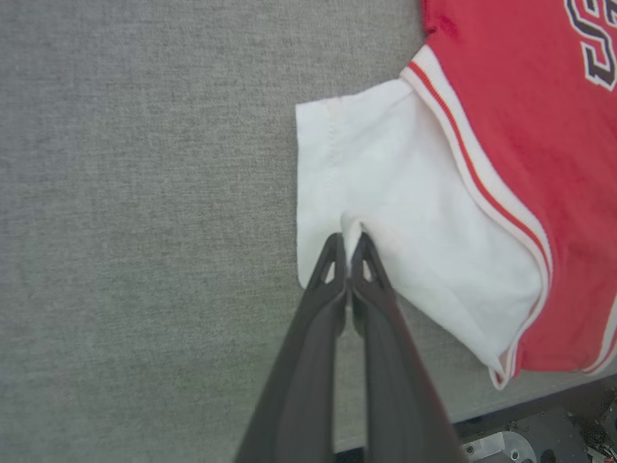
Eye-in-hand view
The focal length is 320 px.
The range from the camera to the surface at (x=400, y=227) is 128 millimetres.
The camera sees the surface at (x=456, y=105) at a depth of 125 millimetres.
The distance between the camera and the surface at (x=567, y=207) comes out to 138 millimetres.
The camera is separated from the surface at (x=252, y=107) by 126 millimetres.
